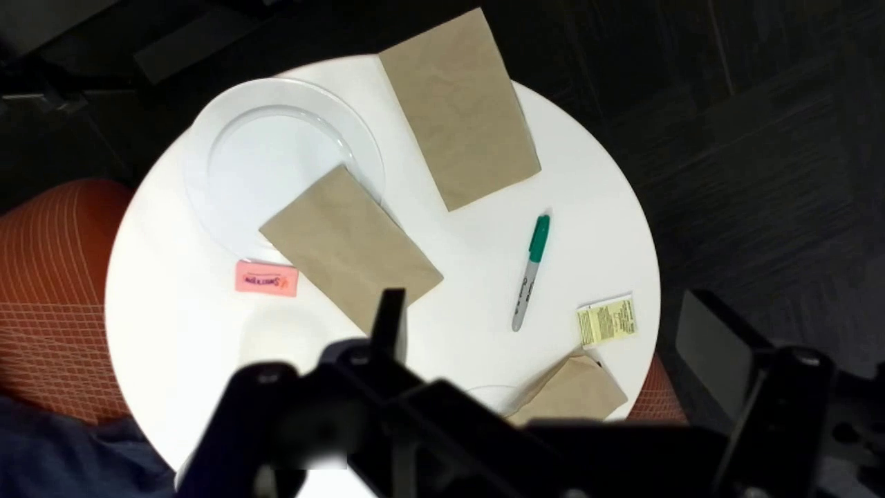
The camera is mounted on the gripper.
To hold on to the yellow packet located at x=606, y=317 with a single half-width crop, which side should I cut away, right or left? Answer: left
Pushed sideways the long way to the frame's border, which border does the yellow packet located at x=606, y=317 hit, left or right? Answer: left
